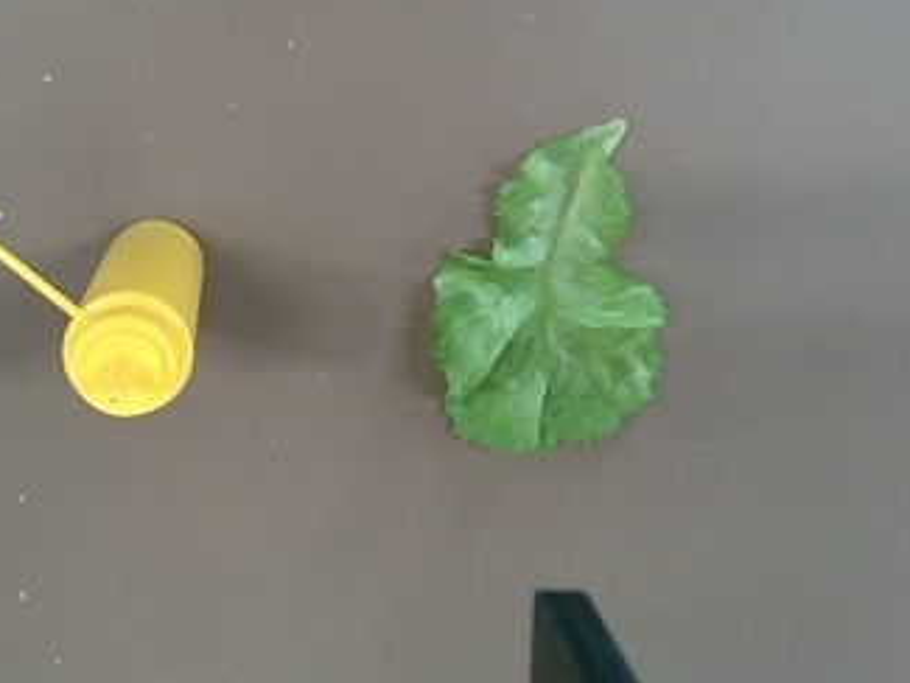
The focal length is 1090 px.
(1) If the image were cropped to keep only x >= width / 2, would the yellow plastic squeeze bottle near (130,340) be cut out?
Solution: yes
(2) If someone behind the camera can't find the yellow plastic squeeze bottle near (130,340), should I say check to the left or right of the green lettuce leaf near (547,334)?
Solution: left
